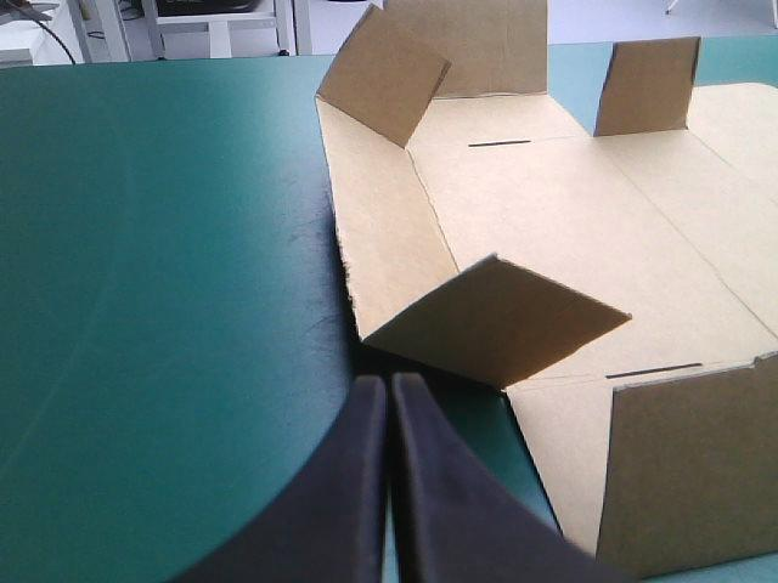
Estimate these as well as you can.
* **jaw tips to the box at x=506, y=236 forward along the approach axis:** 32.5cm
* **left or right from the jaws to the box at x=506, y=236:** Right
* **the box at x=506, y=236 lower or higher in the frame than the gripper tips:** Higher
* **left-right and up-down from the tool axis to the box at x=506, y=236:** Right by 9.3cm; down by 6.9cm
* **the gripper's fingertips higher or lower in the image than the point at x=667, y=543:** Higher
